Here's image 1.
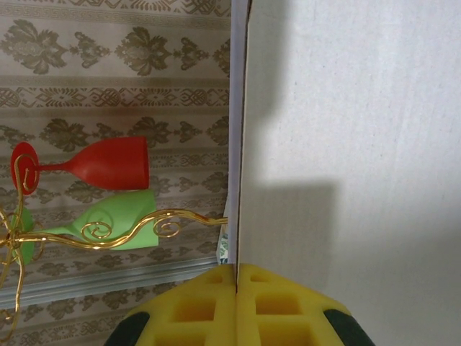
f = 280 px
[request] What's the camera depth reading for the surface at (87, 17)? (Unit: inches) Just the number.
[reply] 13.6
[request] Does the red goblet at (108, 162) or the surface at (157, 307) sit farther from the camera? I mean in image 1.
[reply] red goblet at (108, 162)
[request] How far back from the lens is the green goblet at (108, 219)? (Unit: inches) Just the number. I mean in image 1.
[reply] 14.1
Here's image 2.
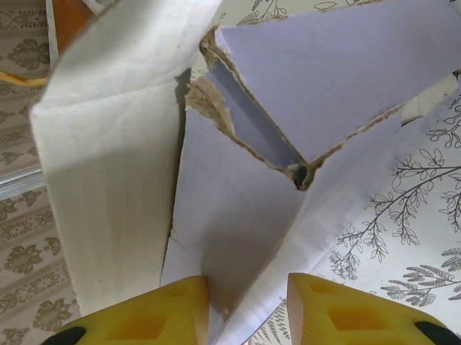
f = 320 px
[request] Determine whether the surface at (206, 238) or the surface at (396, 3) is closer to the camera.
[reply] surface at (206, 238)
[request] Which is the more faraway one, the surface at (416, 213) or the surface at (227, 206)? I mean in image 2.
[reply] surface at (416, 213)
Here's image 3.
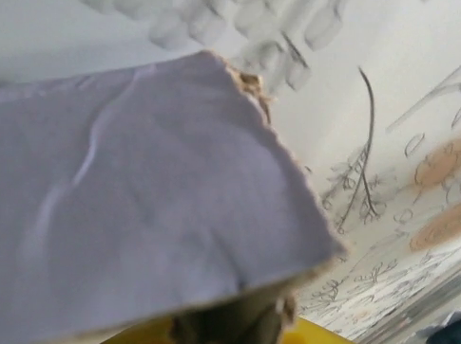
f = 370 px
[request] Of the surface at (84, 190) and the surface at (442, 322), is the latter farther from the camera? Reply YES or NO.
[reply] YES
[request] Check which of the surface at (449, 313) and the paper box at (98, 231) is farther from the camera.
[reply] surface at (449, 313)
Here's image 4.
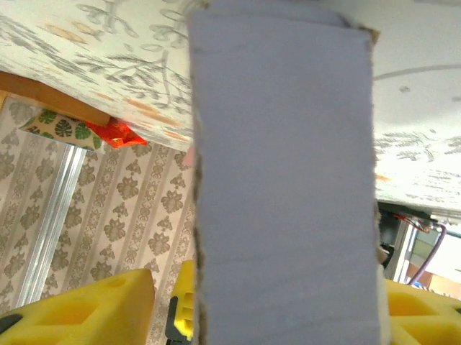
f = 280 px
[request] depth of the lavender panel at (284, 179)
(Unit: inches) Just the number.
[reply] 1.9
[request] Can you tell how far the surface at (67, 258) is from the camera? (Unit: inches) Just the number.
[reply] 33.4
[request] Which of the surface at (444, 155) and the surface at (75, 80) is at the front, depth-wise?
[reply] surface at (444, 155)
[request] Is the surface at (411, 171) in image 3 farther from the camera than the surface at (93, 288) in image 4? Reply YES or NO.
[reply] YES
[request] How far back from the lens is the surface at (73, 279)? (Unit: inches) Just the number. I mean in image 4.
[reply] 33.3
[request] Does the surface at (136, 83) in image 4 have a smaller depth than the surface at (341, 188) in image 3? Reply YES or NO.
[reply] NO
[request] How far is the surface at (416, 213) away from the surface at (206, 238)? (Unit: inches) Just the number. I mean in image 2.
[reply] 5.6
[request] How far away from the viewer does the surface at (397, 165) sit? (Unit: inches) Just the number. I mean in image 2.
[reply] 6.8
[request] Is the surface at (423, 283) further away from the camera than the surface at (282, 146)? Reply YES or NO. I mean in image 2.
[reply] YES
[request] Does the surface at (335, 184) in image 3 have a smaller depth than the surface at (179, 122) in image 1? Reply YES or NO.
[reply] YES
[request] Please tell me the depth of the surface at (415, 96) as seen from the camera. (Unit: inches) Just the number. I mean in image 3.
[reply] 2.9
